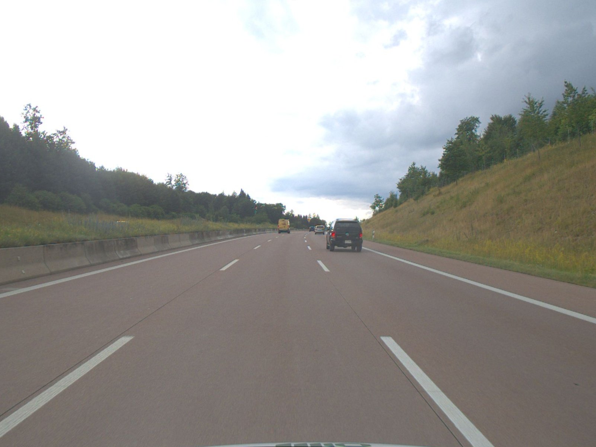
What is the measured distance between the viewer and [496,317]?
33.4 feet

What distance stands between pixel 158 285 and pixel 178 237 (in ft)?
76.4

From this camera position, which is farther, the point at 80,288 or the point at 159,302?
the point at 80,288

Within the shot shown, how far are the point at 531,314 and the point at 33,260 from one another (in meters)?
12.6

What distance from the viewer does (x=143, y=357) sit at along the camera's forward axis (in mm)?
6809

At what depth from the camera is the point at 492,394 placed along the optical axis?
5.56 m

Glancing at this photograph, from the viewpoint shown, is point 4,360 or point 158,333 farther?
point 158,333

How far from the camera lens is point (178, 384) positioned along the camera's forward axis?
18.6 feet

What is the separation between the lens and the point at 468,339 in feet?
27.3

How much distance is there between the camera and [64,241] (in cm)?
1903

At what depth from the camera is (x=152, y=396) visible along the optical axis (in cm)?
532

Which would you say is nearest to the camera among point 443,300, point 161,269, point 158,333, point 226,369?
point 226,369

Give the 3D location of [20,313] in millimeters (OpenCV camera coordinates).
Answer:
(-4565, 1408, 9840)

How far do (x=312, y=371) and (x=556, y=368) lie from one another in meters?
2.69

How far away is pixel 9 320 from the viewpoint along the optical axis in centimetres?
916

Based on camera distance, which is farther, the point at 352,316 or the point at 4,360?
the point at 352,316

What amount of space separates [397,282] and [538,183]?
117 feet

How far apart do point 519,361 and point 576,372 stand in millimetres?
632

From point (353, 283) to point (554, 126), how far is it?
178 ft

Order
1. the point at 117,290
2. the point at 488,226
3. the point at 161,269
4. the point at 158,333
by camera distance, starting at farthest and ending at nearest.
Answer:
the point at 488,226
the point at 161,269
the point at 117,290
the point at 158,333

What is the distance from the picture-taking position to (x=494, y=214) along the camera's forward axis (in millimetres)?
47746

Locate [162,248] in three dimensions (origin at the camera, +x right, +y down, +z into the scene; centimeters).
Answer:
(-723, 127, 3206)

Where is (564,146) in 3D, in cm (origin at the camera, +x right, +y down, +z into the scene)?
(2695, -737, 6105)
